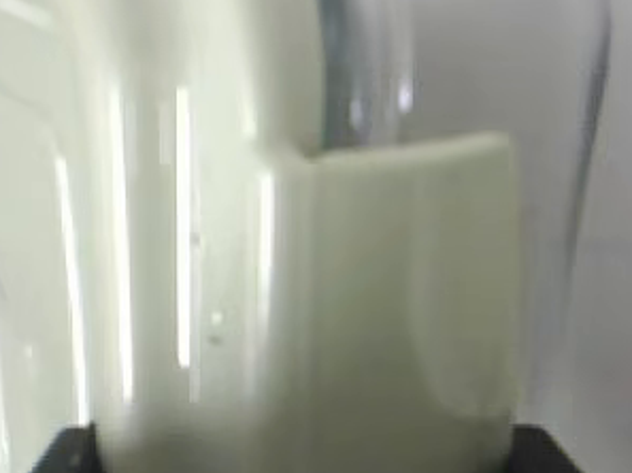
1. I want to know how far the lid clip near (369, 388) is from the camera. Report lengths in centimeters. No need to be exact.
Roughly 9 cm.
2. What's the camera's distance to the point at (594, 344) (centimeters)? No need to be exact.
Roughly 14 cm.
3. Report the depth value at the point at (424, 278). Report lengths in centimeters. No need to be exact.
Roughly 9 cm.
